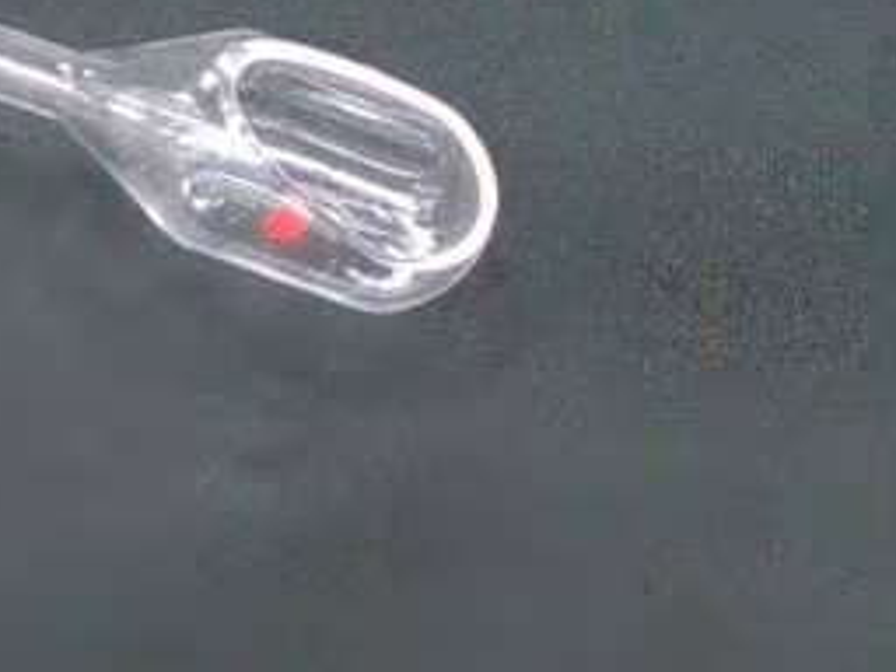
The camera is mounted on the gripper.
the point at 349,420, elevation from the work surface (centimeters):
0
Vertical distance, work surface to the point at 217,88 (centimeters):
2
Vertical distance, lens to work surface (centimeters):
28
